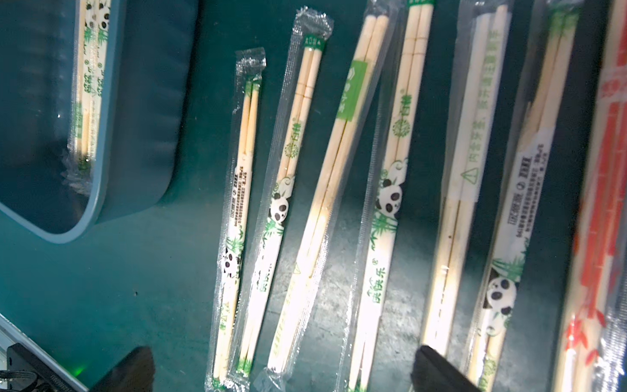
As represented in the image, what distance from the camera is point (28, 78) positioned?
214mm

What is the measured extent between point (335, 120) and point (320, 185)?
34 millimetres

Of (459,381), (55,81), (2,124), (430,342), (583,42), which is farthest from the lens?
(55,81)

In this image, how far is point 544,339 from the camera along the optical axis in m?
0.141

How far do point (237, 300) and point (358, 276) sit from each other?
8.6 centimetres

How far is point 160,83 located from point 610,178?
8.37 inches

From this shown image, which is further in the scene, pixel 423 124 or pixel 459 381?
pixel 423 124

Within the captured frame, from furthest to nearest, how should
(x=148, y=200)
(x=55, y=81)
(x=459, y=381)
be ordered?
(x=55, y=81) → (x=148, y=200) → (x=459, y=381)

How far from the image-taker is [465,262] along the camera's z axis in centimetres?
14.8

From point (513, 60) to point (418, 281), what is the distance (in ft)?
0.334

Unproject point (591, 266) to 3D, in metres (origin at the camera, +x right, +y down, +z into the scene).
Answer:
(0.111, 0.028, 0.132)

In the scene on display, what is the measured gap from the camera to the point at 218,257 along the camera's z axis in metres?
0.193

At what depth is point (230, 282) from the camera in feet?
0.628

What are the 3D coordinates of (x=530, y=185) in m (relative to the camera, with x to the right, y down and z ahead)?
(0.090, -0.004, 0.136)

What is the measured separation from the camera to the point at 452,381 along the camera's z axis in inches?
3.28

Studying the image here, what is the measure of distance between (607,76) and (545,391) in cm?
12.6

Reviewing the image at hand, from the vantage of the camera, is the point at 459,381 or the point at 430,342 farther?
the point at 430,342

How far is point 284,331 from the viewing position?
0.589ft

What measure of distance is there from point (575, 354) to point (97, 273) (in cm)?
32.5

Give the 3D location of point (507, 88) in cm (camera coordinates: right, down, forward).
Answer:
(8.3, -4.3, 14.1)

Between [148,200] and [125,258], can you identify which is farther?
[125,258]

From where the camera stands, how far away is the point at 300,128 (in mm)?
167

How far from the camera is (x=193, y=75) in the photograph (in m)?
0.190
